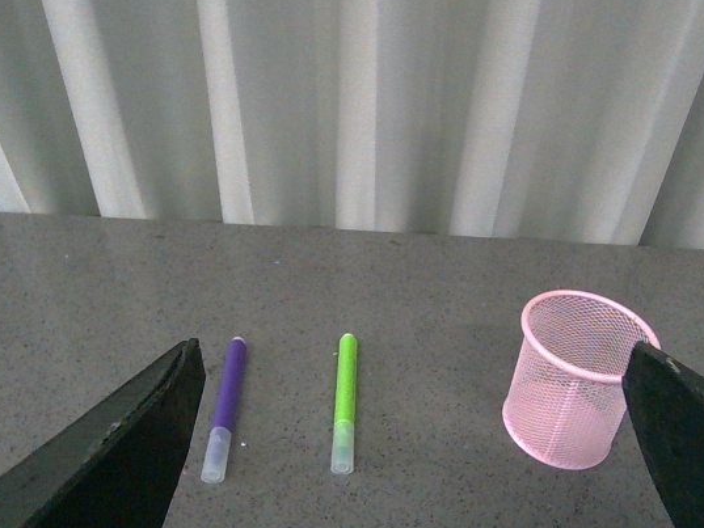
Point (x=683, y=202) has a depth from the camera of 655 mm.
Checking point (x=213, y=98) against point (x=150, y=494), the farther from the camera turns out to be point (x=213, y=98).
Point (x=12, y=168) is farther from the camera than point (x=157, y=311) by 109 mm.
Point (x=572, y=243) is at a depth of 652 mm.
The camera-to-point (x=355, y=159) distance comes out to 605 mm.
